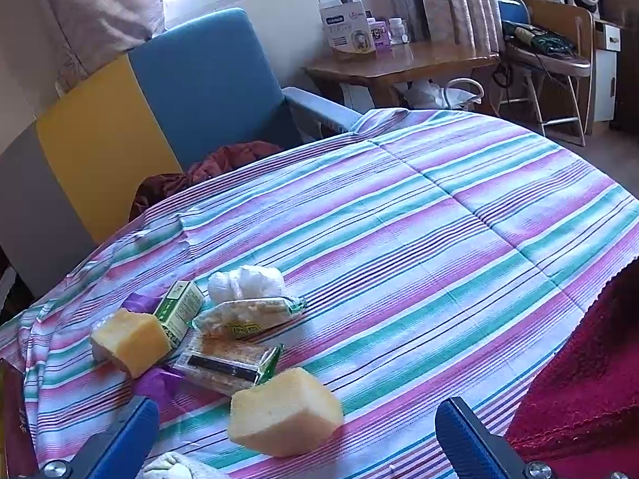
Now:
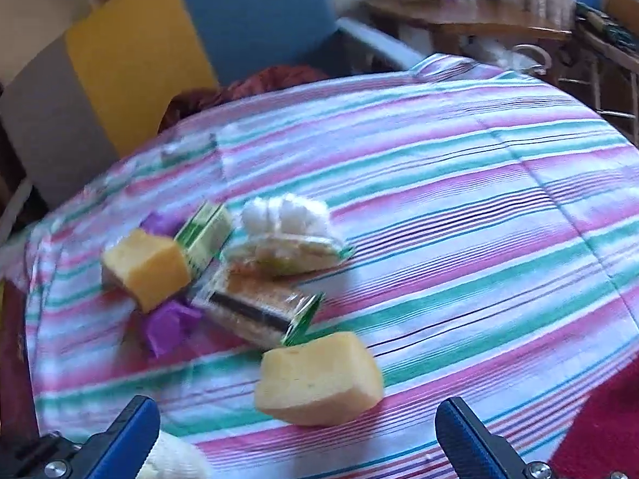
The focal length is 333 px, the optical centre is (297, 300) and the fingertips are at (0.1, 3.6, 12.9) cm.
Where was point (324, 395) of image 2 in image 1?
[281, 418]
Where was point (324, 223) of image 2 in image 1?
[279, 286]
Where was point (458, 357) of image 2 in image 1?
[407, 379]
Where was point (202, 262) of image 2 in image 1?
[179, 333]
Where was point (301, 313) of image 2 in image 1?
[265, 364]
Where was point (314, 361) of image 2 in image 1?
[272, 394]
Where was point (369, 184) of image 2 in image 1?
[317, 245]
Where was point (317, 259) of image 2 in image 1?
[274, 316]
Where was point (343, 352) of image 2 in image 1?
[295, 383]
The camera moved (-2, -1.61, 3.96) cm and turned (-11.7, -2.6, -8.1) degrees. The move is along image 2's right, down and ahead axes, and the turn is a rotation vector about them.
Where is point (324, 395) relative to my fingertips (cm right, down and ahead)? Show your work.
Match in image 1: (281, 418)
Lens distortion: too large to triangulate
Estimated depth ≈ 15.4 cm
Right of the camera = (x - centre x) · depth / focal length = (324 - 297) · 15.4 / 333 = 1.2 cm
Down from the camera = (y - centre y) · depth / focal length = (395 - 300) · 15.4 / 333 = 4.4 cm
Offset = (right, down, depth) - fingertips = (1.2, 4.4, 15.4) - (0.1, 3.6, 12.9) = (1.1, 0.8, 2.5) cm
Between the fingers? no
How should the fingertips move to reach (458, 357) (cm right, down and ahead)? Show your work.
Match in image 1: (407, 379)
Lens distortion: too large to triangulate
Estimated depth ≈ 20.5 cm
Right of the camera ≈ 11.0 cm
Down from the camera ≈ 3.9 cm
Offset = (right, down, depth) - fingertips = (11.0, 3.9, 20.5) - (0.1, 3.6, 12.9) = (10.9, 0.3, 7.6) cm
Between the fingers? no
